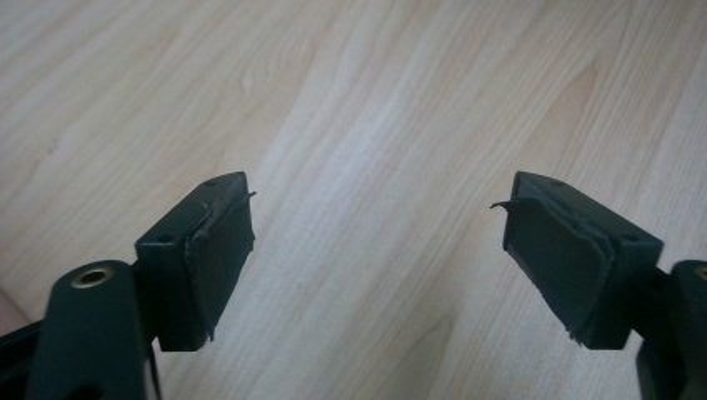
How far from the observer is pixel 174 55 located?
0.742 feet

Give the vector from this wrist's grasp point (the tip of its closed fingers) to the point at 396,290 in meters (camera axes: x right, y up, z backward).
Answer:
(0.007, -0.034, -0.033)

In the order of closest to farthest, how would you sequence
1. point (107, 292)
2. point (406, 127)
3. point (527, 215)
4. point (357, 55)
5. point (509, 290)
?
point (107, 292), point (527, 215), point (509, 290), point (406, 127), point (357, 55)

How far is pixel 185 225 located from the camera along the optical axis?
0.247 ft

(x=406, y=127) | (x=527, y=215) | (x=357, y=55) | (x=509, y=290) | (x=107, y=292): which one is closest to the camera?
(x=107, y=292)

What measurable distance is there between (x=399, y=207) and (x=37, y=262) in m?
0.176

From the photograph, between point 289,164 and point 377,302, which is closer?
point 377,302

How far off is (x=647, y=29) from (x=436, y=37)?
0.348 feet

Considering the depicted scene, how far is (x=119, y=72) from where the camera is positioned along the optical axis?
22.7cm

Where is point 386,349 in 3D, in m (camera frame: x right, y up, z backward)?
(0.012, -0.056, -0.136)

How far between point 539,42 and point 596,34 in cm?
2.9

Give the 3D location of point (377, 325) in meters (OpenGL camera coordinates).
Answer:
(0.009, -0.049, -0.140)

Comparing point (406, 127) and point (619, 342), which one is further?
point (406, 127)

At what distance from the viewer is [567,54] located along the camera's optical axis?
7.23 inches

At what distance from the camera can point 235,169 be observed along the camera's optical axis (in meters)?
0.181

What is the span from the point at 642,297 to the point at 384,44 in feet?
0.583

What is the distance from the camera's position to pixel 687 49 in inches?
6.89

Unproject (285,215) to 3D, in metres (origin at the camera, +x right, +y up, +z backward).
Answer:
(-0.031, -0.007, -0.166)

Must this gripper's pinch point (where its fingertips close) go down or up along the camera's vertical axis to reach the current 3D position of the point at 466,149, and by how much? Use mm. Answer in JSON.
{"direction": "up", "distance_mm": 26}

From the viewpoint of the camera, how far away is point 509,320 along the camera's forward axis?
13.5 centimetres

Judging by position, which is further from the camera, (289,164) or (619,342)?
(289,164)

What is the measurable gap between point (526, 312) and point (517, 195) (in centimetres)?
6.0

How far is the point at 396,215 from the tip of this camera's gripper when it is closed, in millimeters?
48

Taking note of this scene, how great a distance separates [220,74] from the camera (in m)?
0.213

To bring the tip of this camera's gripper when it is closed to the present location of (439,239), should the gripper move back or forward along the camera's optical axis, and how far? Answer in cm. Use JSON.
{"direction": "forward", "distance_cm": 4.0}

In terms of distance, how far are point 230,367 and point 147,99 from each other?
0.162 m

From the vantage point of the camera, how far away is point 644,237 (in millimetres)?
68
